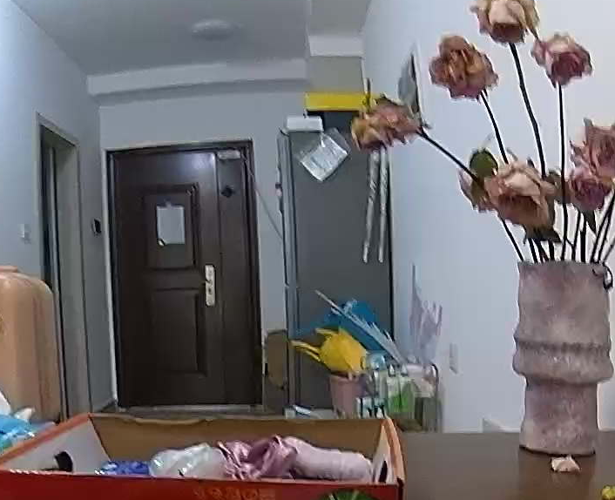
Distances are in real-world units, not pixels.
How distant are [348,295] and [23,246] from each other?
5.844 ft

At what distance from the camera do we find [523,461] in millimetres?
724

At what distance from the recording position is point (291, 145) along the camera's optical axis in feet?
11.129

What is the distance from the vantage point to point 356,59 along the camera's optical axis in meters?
4.029

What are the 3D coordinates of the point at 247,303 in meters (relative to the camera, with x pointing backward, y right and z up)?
(-5.041, -0.465, -0.419)

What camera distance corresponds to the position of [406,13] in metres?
2.578

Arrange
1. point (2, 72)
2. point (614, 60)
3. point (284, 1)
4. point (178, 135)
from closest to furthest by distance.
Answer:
point (614, 60)
point (2, 72)
point (284, 1)
point (178, 135)

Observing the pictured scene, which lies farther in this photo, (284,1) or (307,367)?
(284,1)

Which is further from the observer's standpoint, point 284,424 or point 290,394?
point 290,394

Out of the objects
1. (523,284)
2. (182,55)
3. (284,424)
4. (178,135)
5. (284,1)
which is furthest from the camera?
(178,135)

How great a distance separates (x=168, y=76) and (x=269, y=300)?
6.315 ft

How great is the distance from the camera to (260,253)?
5072mm

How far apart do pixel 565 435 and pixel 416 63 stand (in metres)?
1.967

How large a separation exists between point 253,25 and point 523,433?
3864 millimetres

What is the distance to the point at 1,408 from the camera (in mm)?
655

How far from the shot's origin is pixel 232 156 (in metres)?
5.124

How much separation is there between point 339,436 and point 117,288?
15.164 feet

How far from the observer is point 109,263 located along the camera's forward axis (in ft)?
16.428

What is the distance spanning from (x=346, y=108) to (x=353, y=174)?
40.4 cm

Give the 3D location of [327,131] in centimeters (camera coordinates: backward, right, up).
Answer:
(-340.9, 12.3, 63.3)

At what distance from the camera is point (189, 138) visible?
5099 millimetres

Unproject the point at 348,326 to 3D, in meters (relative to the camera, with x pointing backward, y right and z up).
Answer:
(-2.974, 0.190, -0.344)

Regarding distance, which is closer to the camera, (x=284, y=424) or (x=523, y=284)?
(x=284, y=424)
